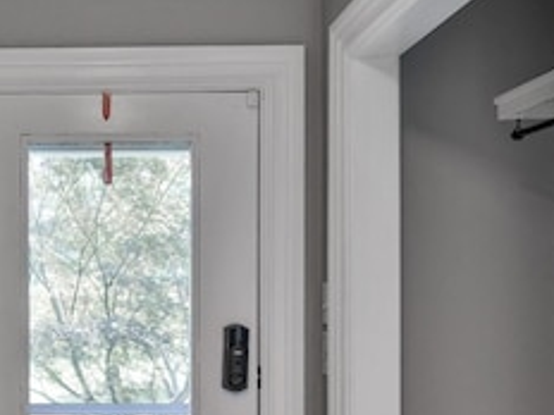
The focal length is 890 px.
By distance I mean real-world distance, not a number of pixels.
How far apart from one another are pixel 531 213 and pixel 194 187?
986mm

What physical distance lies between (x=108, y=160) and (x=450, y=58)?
3.43 ft

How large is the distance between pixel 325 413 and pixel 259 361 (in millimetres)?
244

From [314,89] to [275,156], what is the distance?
8.9 inches

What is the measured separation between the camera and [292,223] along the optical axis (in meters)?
2.67

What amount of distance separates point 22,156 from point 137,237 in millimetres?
420

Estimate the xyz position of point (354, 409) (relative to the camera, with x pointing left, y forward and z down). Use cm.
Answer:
(-20, 240, 54)

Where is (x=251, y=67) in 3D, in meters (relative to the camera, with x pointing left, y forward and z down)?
(0.08, 2.70, -0.41)

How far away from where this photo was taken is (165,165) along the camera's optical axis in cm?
266

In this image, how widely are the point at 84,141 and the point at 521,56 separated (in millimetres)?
1308

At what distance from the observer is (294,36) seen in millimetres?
2754

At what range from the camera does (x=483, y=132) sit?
2807 mm

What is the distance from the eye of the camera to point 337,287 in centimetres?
249

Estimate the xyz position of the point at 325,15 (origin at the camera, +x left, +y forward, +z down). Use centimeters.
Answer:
(-13, 274, -56)

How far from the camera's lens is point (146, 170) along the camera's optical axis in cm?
264

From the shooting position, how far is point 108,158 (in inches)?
103

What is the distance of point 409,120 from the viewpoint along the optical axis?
276 cm

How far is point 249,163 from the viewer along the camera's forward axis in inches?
106
